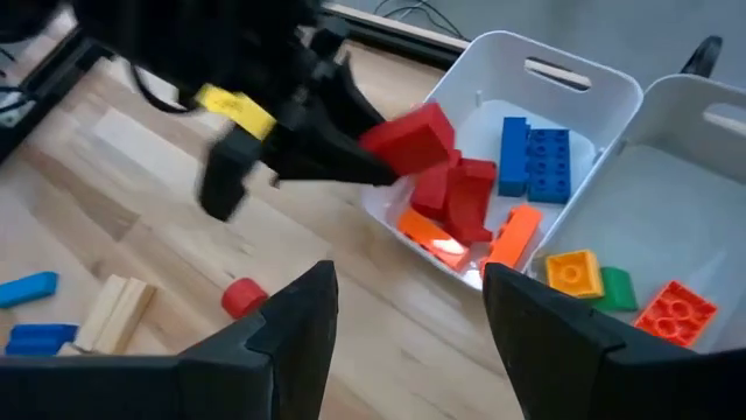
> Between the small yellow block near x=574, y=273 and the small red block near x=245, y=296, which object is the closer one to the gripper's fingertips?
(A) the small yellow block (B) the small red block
(A) the small yellow block
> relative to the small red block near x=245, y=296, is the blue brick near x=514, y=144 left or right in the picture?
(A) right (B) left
(A) right
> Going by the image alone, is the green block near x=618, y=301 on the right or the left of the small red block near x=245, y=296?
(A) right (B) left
(A) right
